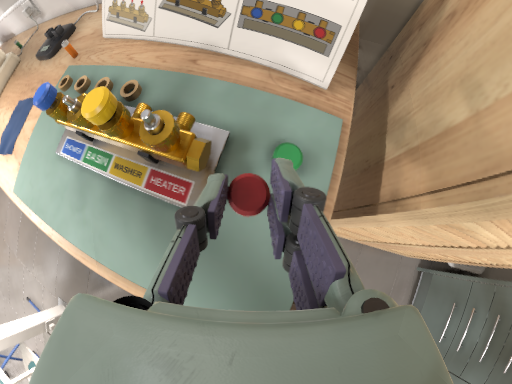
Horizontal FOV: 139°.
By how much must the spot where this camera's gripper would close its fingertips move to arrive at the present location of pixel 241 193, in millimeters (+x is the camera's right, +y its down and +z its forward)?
(-5, -4, 12)

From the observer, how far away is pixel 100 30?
26.0 centimetres

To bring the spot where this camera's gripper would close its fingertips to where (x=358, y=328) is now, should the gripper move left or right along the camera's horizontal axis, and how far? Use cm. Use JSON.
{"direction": "right", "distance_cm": 2.5}

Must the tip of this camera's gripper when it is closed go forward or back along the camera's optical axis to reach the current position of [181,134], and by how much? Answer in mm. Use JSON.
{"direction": "forward", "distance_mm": 45}

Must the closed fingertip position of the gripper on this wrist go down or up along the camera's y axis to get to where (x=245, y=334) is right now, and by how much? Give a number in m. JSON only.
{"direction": "down", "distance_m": 0.021}

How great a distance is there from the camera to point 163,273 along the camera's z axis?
0.06m

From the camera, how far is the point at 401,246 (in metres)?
0.56

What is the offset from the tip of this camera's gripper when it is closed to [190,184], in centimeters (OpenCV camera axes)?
(-6.1, -1.2, 7.5)

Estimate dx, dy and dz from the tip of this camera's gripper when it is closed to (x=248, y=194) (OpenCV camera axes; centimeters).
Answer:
(0.0, -0.3, 1.2)

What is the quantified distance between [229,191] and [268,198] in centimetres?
2.7

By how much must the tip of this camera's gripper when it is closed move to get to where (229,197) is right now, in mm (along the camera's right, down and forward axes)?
(-13, -1, 12)

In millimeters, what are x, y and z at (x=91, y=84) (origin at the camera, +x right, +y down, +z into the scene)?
(-258, -168, 228)

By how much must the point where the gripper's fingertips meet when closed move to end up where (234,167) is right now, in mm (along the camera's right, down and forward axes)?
(-17, -30, 85)

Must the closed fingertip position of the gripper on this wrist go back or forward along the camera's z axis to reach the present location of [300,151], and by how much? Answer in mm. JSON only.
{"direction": "forward", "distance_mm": 74}

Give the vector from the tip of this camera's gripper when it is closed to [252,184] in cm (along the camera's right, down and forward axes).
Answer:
(0.2, -1.0, 1.3)

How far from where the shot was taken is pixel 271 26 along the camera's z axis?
0.20 metres

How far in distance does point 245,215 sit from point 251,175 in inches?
1.10

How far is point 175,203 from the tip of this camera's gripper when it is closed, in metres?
0.10

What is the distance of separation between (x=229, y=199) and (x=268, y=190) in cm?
2.7

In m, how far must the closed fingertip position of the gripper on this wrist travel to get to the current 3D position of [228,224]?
0.08
